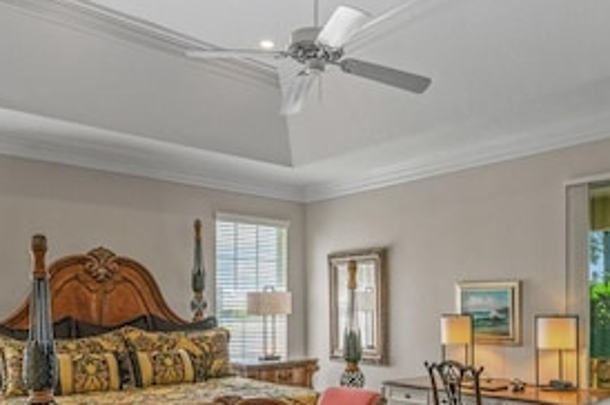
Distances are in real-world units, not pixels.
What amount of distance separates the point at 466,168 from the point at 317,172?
5.12 feet

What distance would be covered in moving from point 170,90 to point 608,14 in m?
2.98

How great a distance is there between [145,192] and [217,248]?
0.92 metres

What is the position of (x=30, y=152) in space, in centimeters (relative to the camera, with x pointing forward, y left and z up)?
(520, 221, 36)

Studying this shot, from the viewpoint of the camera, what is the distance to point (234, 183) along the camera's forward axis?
6.42 metres

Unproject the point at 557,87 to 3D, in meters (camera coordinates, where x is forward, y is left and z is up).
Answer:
(3.92, -1.62, 0.71)

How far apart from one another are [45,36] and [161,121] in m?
1.06

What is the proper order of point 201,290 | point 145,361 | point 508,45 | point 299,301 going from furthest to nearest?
point 299,301
point 201,290
point 145,361
point 508,45

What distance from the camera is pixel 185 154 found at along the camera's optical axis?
5632 millimetres

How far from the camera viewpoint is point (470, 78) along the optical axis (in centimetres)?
415

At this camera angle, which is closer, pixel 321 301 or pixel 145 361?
pixel 145 361

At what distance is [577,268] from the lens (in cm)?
449

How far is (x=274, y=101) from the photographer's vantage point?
526 centimetres

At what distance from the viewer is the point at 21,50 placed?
162 inches

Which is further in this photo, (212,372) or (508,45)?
(212,372)

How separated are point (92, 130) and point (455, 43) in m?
2.76

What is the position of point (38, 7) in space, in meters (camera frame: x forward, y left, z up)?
(3.91, 1.55, 1.10)

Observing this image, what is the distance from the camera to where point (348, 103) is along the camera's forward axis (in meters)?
4.98

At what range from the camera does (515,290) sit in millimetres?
4822

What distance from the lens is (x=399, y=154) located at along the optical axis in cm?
557

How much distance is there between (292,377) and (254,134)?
7.89 ft

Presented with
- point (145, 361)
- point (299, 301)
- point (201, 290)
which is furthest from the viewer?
point (299, 301)

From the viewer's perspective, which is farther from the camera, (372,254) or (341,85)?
(372,254)
